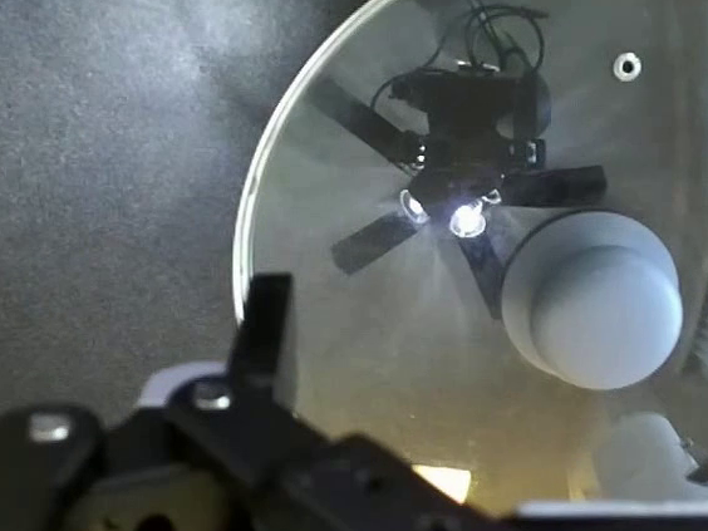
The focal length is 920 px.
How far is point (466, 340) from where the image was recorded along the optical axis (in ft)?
1.22

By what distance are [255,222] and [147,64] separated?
0.07 meters

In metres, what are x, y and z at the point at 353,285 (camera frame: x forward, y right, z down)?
(0.365, 0.000, 0.008)

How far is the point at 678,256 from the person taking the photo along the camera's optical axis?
36.5 cm

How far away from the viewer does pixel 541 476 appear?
38.9 centimetres

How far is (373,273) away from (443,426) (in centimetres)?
7.3

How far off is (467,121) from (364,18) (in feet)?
0.18

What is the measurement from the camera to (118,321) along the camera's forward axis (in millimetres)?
367

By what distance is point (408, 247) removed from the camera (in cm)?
36.0

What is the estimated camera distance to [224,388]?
0.12 meters

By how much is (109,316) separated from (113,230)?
36 mm

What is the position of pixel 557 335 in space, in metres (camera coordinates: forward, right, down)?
(0.314, 0.069, 0.024)

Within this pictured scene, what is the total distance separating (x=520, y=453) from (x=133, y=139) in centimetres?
20.1

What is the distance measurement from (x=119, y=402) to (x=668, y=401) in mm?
225

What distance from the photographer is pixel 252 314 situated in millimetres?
143

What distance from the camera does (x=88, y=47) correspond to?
0.33 m

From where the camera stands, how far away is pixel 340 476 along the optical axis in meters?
0.10

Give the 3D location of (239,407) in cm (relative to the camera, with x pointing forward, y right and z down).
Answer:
(11.6, -1.4, 1.8)
